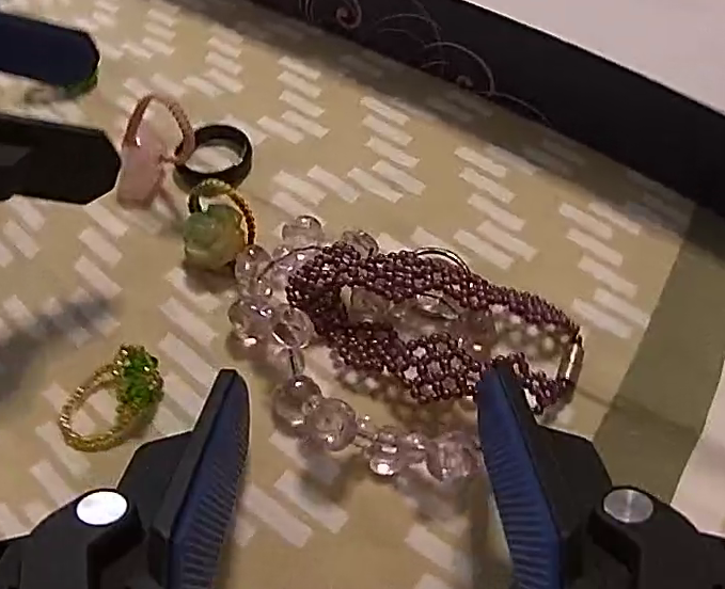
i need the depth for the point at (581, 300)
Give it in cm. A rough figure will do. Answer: 16 cm
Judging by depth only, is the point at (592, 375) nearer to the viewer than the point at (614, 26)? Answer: yes
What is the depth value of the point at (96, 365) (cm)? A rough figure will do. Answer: 14 cm
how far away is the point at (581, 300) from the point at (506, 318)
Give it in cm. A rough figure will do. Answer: 2 cm
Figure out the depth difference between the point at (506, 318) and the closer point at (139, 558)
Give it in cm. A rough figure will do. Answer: 8 cm
